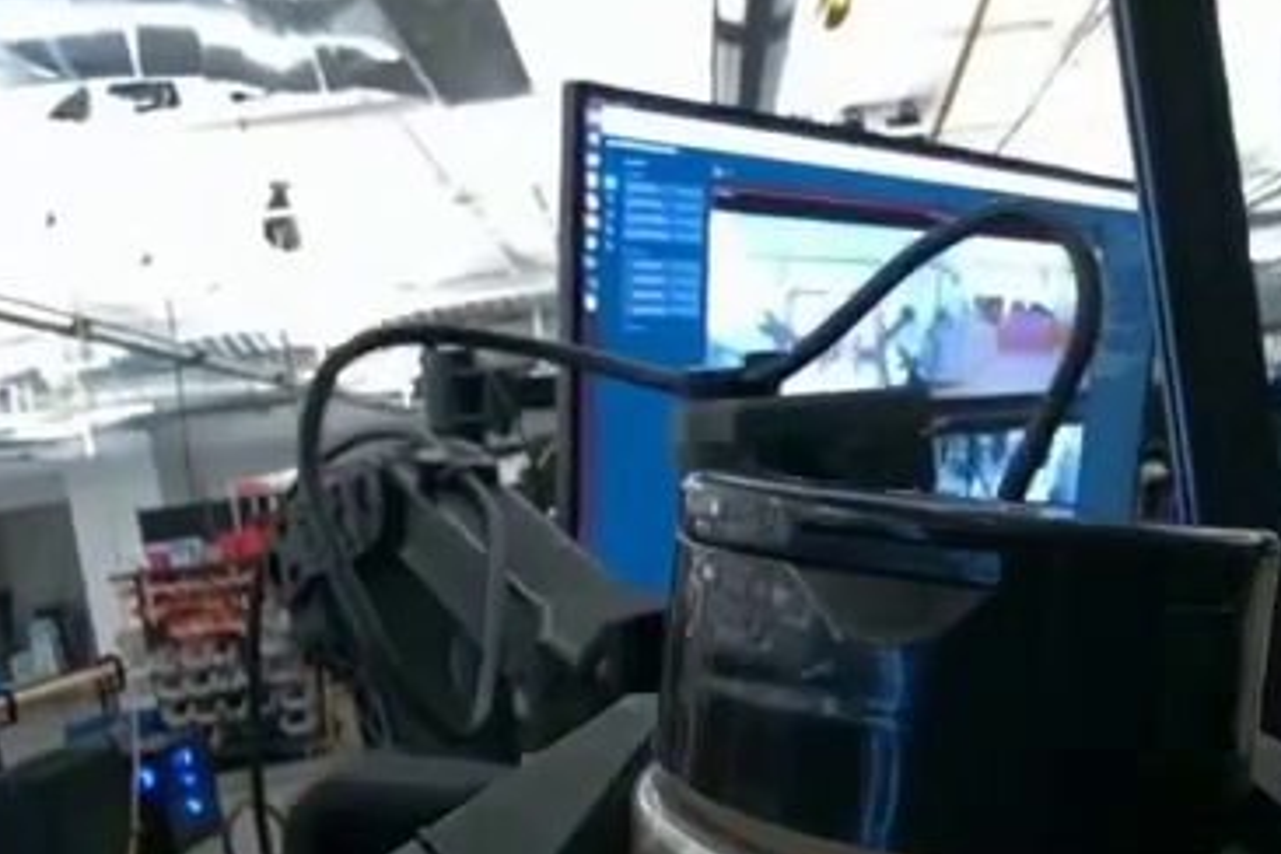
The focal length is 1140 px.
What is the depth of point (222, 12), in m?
3.586
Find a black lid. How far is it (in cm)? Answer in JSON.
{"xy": [960, 680], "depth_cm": 7.2}
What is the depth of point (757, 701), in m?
0.077
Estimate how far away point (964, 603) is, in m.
0.072
